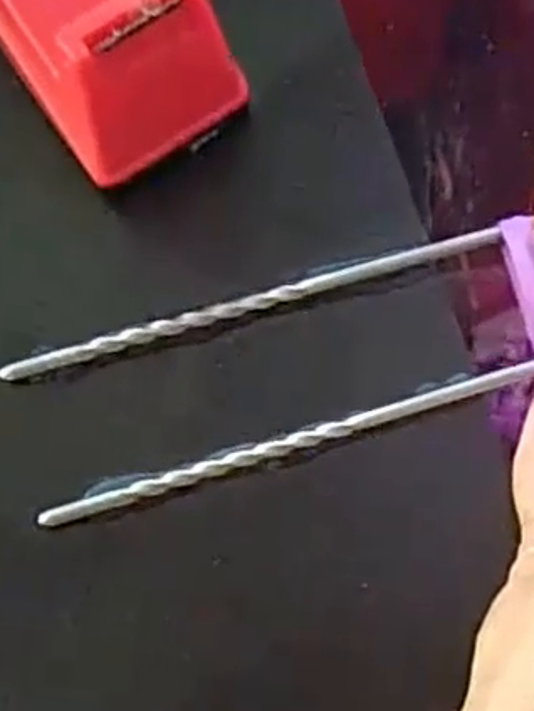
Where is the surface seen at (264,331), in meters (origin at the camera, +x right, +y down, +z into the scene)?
(-0.001, -0.015, 0.646)

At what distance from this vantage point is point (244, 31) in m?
0.57

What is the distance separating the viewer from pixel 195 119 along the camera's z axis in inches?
13.05

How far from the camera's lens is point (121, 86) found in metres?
0.30

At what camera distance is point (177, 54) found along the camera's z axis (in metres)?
0.31

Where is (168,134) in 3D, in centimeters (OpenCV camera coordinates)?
(-3.2, -7.1, 33.0)

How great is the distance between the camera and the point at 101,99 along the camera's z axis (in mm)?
303

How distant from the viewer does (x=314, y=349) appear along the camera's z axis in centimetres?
65.3

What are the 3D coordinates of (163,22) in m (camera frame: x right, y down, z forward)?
(-0.030, -0.096, 0.296)

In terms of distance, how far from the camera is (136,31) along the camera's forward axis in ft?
0.95

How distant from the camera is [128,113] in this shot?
1.030ft

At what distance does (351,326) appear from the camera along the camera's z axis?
657mm
